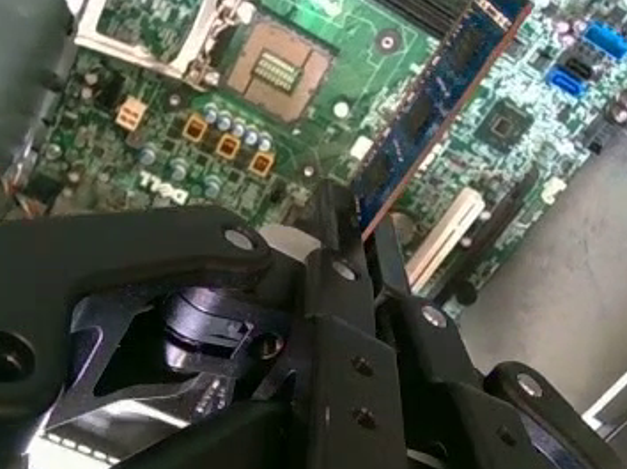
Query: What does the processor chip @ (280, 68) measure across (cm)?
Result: 3.9
